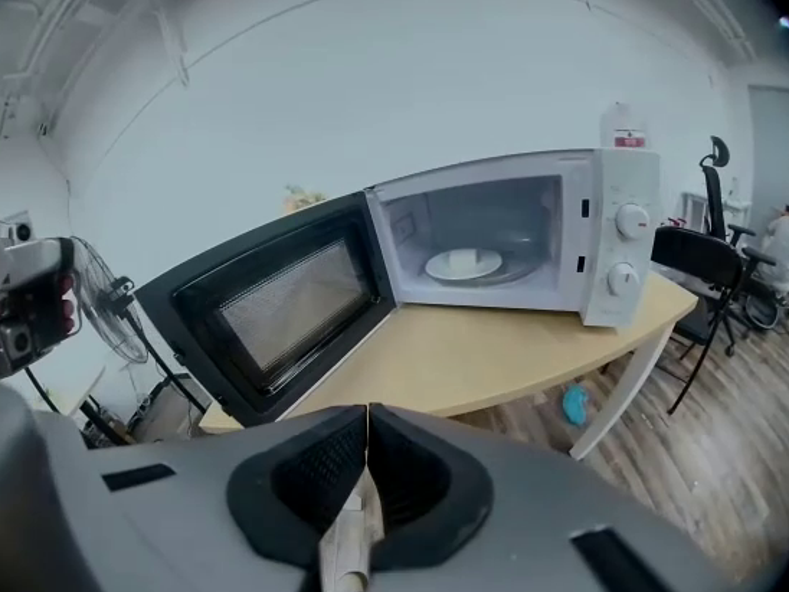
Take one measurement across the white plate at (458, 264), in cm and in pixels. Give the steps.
Actual size ~ 14.9 cm
Edge pixels: (425, 265), (500, 265)
Apparent size = 500 - 425 = 75 px
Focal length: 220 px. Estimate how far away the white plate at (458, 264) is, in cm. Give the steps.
Depth = focal length * actual size / apparent size = 220 * 14.9 / 75 = 43.7 cm
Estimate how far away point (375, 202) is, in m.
0.354
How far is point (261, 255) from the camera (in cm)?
24.2
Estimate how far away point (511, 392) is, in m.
0.227
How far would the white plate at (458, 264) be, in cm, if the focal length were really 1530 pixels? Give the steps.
Depth = focal length * actual size / apparent size = 1530 * 14.9 / 75 = 304.0 cm
